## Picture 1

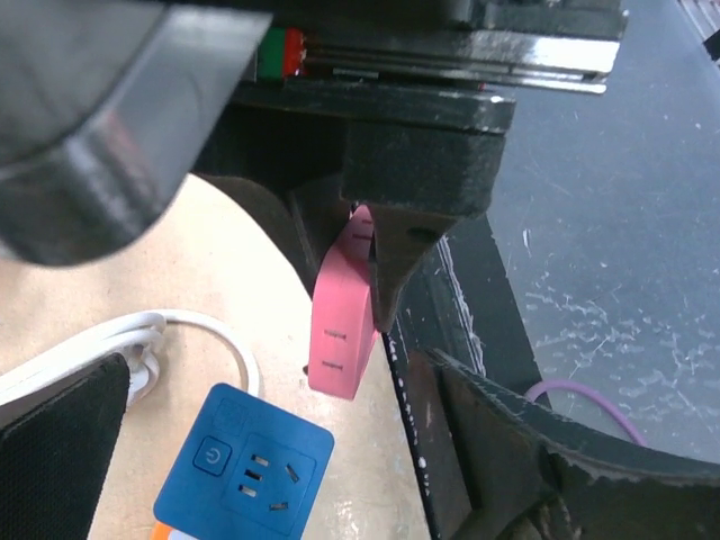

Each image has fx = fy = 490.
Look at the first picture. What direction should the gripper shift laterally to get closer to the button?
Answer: left
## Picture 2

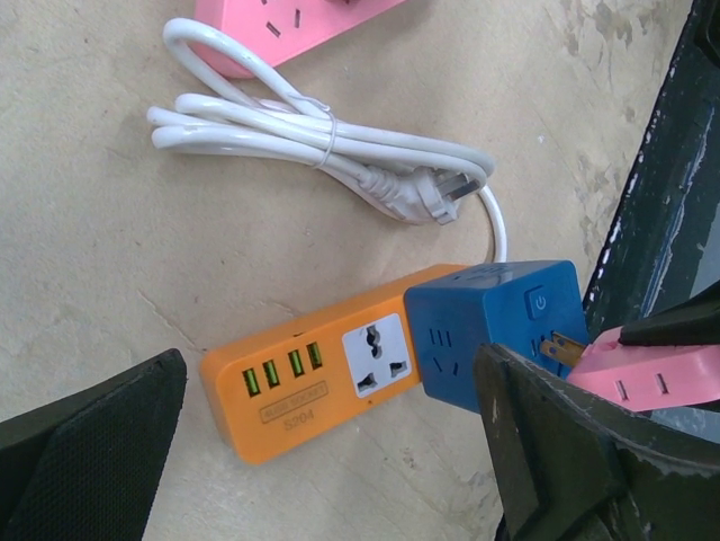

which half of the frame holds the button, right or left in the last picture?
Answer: right
